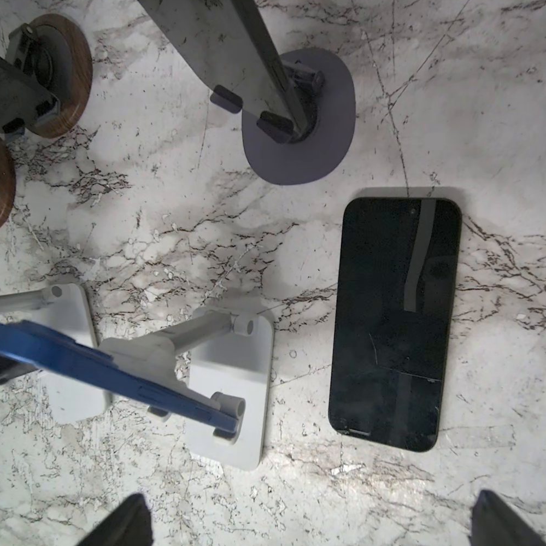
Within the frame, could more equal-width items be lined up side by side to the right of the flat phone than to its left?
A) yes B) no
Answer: B
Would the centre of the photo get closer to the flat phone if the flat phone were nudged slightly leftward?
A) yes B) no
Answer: A
